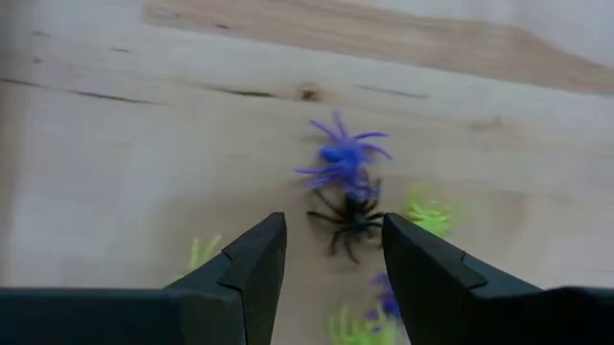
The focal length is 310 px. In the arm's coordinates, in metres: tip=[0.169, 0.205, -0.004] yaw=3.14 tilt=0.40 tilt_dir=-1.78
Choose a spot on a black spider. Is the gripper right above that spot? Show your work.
Black spider: pixel (355, 221)
Spot straight below the gripper: (334, 226)
Gap right in the picture ≈ 0.008 m
Gap up in the picture ≈ 0.001 m
Picture right, in the arm's axes = (cos(yaw), sin(yaw)) = (cos(3.14), sin(3.14)) = (-1.000, 0.002)
Picture up, in the arm's axes = (-sin(yaw), cos(yaw)) = (-0.002, -1.000)
Move = gap right × picture right + gap up × picture up = 0.008 × (-1.000, 0.002) + 0.001 × (-0.002, -1.000) = (-0.008, -0.001) m
New position = tip + move = (0.169, 0.205) + (-0.008, -0.001) = (0.161, 0.204) m
Distance to move = √((-0.008)² + (-0.001)²) = 0.008 m
Lined up (within 0.02 m)? 0.008 < 0.02, so yes
